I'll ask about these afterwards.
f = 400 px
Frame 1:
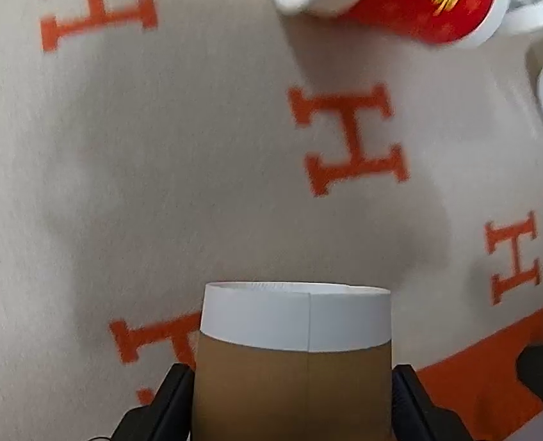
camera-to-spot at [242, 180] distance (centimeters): 14.1
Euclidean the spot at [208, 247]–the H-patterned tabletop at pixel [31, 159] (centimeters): 7.3
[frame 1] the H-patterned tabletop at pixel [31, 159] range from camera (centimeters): 12.0
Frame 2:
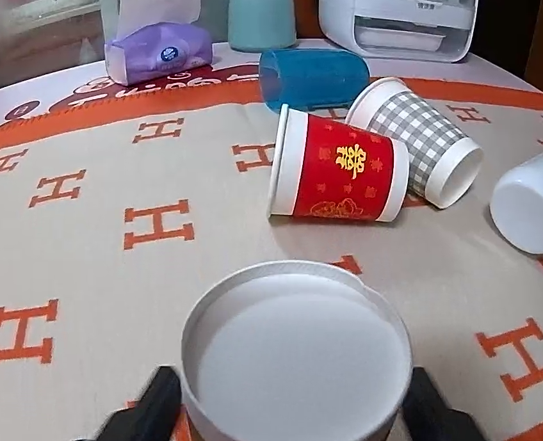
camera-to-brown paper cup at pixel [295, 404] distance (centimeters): 7.3
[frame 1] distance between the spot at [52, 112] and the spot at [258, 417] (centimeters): 12.0
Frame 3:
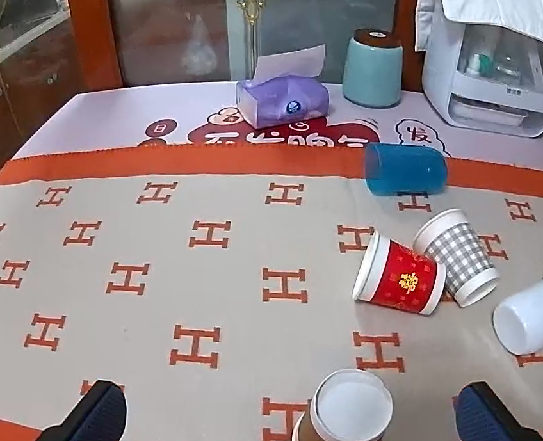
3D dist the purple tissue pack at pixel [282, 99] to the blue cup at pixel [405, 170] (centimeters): 24.7
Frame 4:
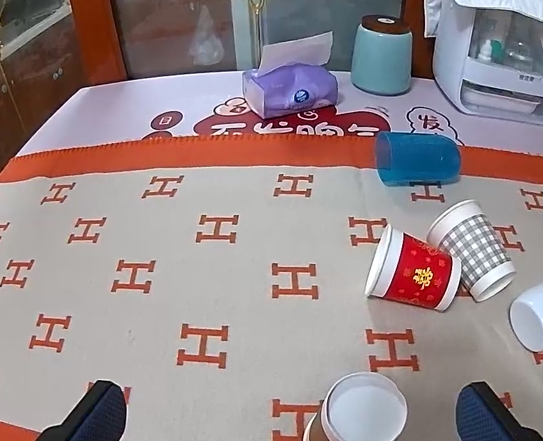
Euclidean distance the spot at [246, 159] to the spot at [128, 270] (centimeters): 22.9
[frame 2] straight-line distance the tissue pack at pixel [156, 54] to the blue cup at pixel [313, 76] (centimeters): 24.4
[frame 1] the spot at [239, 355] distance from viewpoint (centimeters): 8.3
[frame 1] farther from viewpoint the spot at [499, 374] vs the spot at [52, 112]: spot at [499, 374]
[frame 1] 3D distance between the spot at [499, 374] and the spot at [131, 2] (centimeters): 25.1
